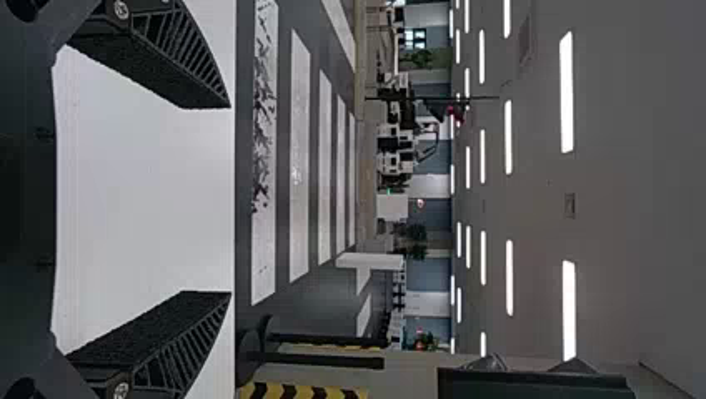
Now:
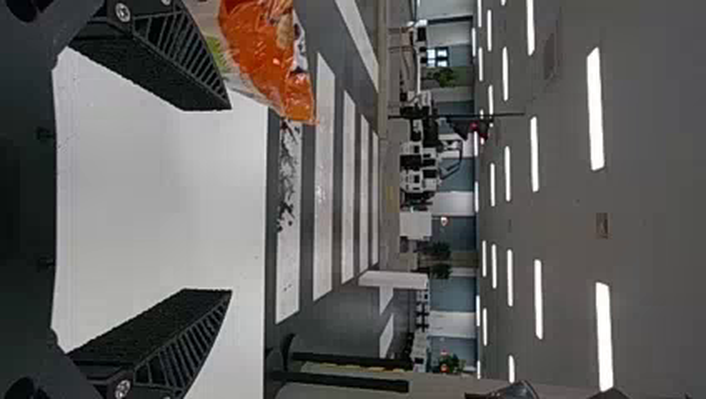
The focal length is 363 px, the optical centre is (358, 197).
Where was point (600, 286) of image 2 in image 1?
[566, 265]
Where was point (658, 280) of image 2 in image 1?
[619, 257]
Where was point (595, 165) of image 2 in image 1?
[565, 148]
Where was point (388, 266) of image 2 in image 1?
[365, 248]
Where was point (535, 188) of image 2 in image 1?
[508, 171]
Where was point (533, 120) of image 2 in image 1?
[508, 103]
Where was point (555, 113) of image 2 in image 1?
[528, 98]
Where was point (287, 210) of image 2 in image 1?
[261, 191]
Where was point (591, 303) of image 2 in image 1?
[558, 281]
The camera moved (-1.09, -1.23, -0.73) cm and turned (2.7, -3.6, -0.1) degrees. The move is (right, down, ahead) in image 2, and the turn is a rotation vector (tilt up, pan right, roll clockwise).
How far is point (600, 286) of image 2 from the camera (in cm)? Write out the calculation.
Same point in image 1: (566, 265)
Lens distortion: small
Corrected for the turn = (566, 265) rotated by (-2.7, 3.6, 0.1) degrees = (600, 286)
Shift in x = 600 - 600 = 0 px, too small to triangulate
Depth by eye ≈ 360.2 cm
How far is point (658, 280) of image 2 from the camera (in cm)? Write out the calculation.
Same point in image 1: (619, 257)
Lens distortion: small
Corrected for the turn = (619, 257) rotated by (-2.7, 3.6, 0.1) degrees = (658, 279)
Shift in y = 279 - 280 = -1 px, too small to triangulate
Depth by eye ≈ 270.5 cm
